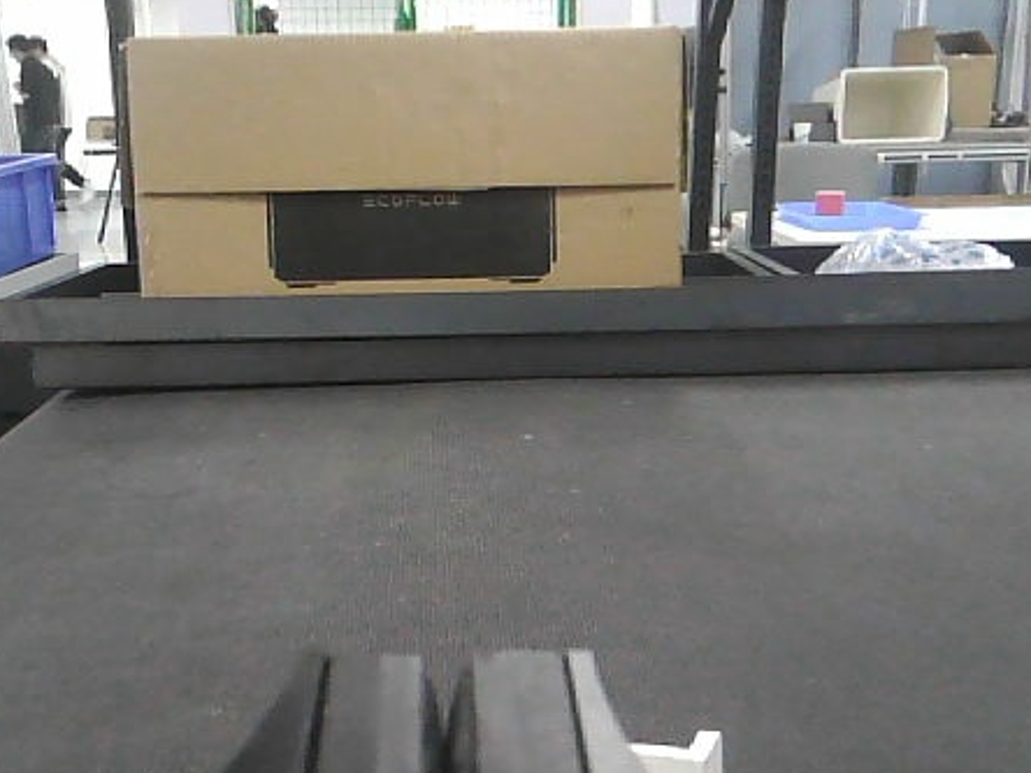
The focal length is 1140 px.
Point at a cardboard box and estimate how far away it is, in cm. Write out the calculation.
Position in the image: (307, 163)
Edges: (135, 168), (678, 156)
Size in pixels = sqrt((678 - 135)**2 + (168 - 156)**2) = 543 px
Physical size ~ 45.3 cm
Depth = focal length * physical size / size in pixels = 1140 * 45.3 / 543 = 95.1 cm
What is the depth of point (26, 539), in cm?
65.0
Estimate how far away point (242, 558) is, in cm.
61.2
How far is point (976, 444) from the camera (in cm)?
76.6
